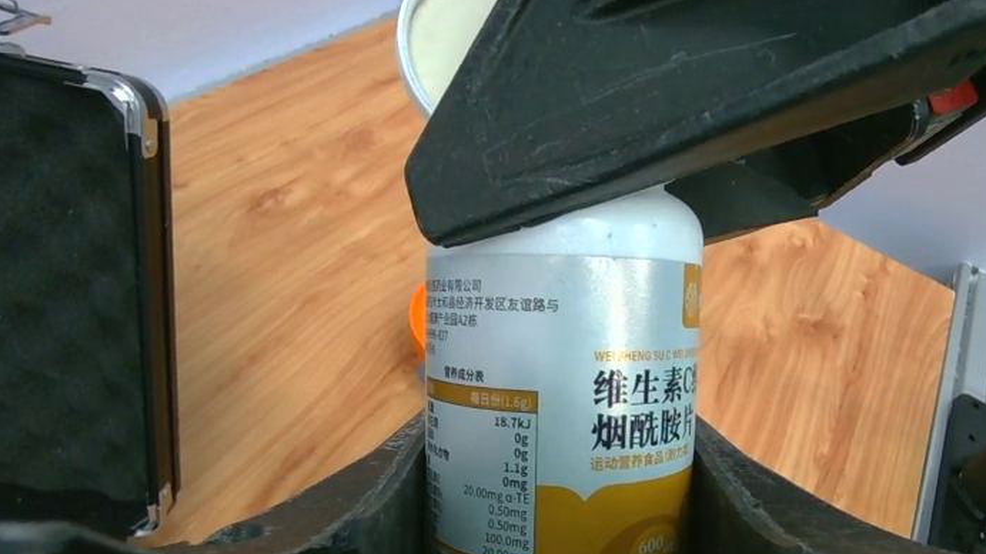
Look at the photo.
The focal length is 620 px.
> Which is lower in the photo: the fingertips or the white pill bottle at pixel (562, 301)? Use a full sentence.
In the photo, the fingertips appear lower than the white pill bottle at pixel (562, 301).
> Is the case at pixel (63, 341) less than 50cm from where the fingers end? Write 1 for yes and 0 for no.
1
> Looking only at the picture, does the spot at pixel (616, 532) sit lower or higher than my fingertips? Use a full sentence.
The spot at pixel (616, 532) is lower in the picture.
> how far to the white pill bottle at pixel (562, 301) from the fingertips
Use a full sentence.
The separation between the fingertips and the white pill bottle at pixel (562, 301) measures 0.065m.
